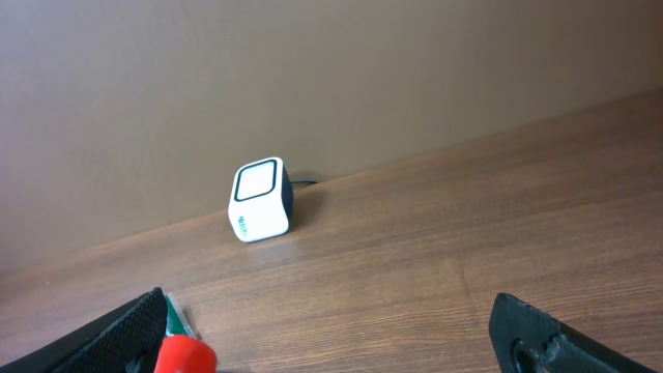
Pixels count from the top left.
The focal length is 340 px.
If the gripper moves 20 centimetres in the direction it points, is it still short of the boxy white scanner at pixel <261, 197>, or not?
Yes
To get my fingers lined up with the boxy white scanner at pixel <261, 197>, which way and how far do I move sideways? Answer in cm. Number only. Use signs: + is left.
10.3
